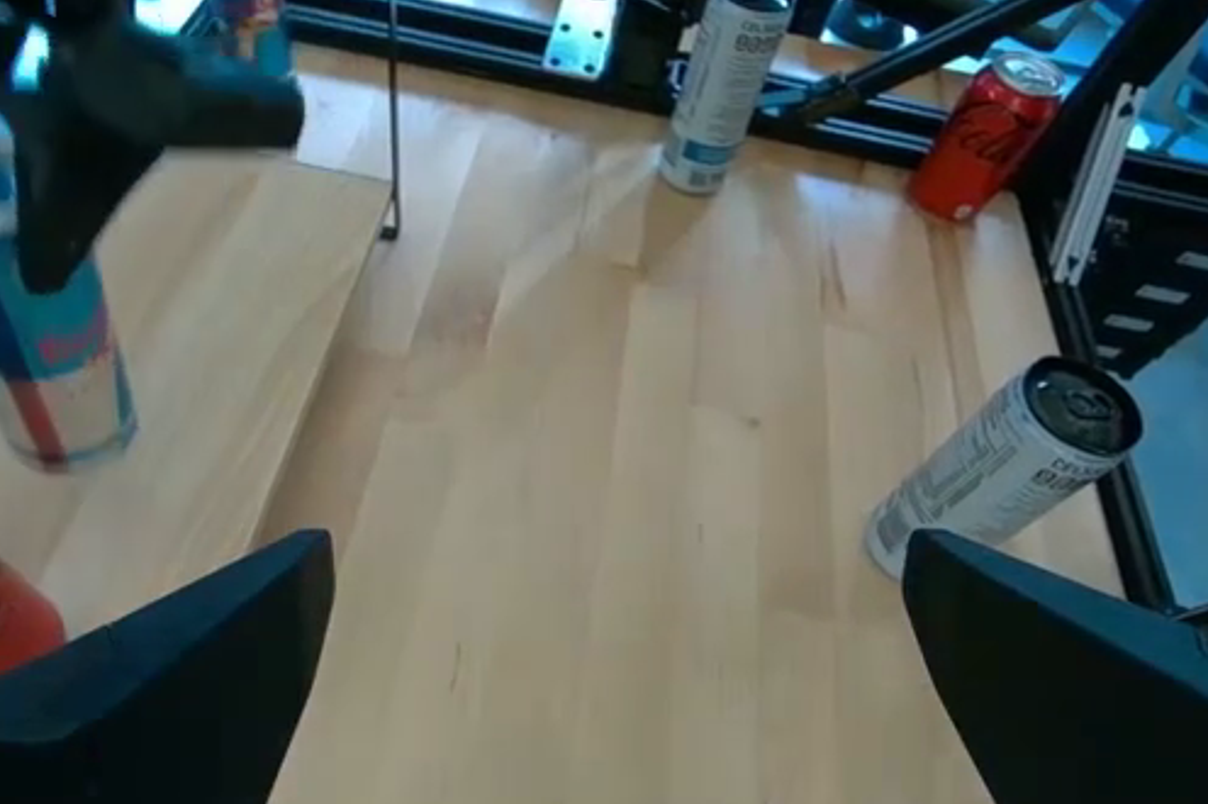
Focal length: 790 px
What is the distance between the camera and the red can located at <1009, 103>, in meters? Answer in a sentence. The red can located at <1009, 103> appears at a camera distance of 0.572 m.
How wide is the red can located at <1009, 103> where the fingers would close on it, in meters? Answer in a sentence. The physical width of the red can located at <1009, 103> comes out to 0.065 m.
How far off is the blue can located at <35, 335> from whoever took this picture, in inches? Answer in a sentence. Seen from the camera, the blue can located at <35, 335> lies at a depth of 10.8 in.
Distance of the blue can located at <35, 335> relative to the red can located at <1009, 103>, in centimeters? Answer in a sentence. The red can located at <1009, 103> and the blue can located at <35, 335> sit about 63.5 cm from each other.
